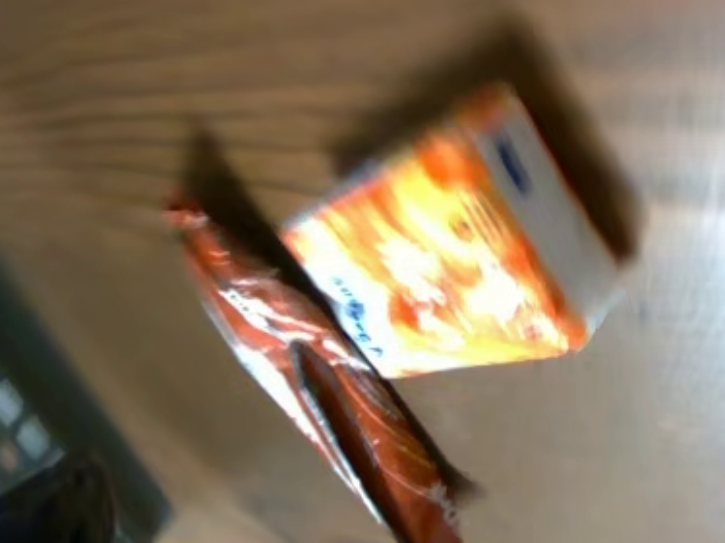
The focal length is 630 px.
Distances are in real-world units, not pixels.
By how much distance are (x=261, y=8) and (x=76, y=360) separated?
0.409m

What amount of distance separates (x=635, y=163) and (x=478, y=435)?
0.122m

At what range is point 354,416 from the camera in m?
0.236

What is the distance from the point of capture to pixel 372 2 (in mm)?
143

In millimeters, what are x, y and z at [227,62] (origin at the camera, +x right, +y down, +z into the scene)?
(-40, -62, 187)

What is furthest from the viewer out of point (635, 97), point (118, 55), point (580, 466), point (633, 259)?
point (118, 55)

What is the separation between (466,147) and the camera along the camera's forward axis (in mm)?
116

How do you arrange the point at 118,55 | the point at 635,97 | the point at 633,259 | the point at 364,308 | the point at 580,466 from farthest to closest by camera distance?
the point at 118,55 → the point at 580,466 → the point at 364,308 → the point at 633,259 → the point at 635,97

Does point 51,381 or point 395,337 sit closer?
point 395,337

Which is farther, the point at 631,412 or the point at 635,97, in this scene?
the point at 631,412

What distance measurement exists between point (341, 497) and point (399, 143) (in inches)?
8.83

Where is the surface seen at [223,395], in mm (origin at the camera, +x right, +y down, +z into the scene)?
(-74, 67, 346)

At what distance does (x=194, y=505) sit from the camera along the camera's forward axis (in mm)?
538

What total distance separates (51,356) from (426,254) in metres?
0.467

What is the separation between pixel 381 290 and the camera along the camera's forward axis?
0.491 ft

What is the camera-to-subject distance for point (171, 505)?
596 millimetres

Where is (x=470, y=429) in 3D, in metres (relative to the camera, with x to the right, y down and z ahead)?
(0.038, 0.055, 0.218)

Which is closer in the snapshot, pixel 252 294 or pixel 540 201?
pixel 540 201

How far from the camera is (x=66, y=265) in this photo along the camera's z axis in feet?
1.266

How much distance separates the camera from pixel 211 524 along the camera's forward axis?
0.545m

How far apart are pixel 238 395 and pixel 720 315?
25.1 cm

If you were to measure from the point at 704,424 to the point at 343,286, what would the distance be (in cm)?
9.7

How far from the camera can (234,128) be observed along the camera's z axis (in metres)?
0.203
